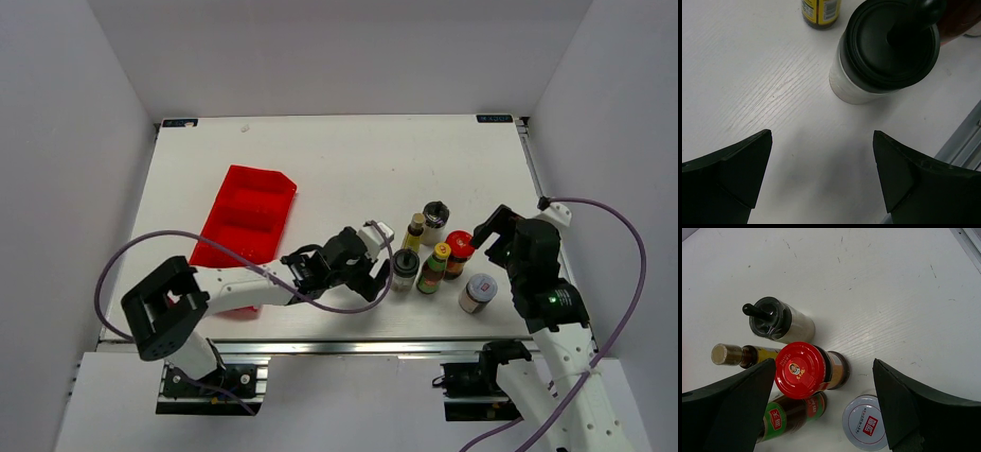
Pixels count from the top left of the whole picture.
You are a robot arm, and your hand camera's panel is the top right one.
**Which way to the black-lidded jar at x=887, y=51 from the tool tip, left or right?
[1] left
[2] right**
2

**how far in front of the tool tip is the black-lidded jar at x=887, y=51, along the approach**
0.019 m

